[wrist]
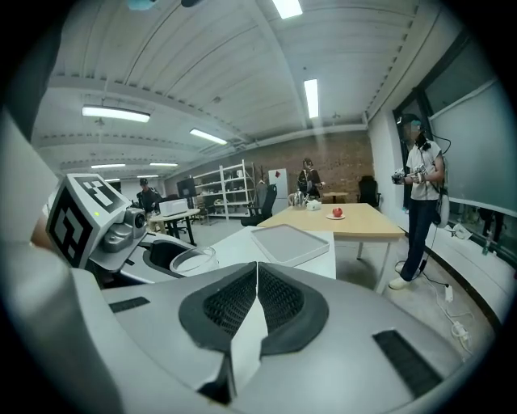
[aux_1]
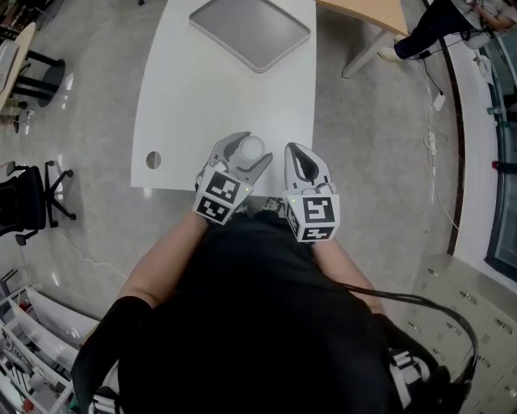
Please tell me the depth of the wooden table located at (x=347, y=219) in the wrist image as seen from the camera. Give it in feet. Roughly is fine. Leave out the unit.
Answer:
3
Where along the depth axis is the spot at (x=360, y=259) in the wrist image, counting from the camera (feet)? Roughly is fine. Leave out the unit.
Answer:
4
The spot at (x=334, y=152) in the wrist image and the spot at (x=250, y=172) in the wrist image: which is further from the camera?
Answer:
spot at (x=250, y=172) in the wrist image
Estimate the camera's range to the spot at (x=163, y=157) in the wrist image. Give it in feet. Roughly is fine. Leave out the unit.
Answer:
14
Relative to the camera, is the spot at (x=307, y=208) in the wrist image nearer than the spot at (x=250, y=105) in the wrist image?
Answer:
yes
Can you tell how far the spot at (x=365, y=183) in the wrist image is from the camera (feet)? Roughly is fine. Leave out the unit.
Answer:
9
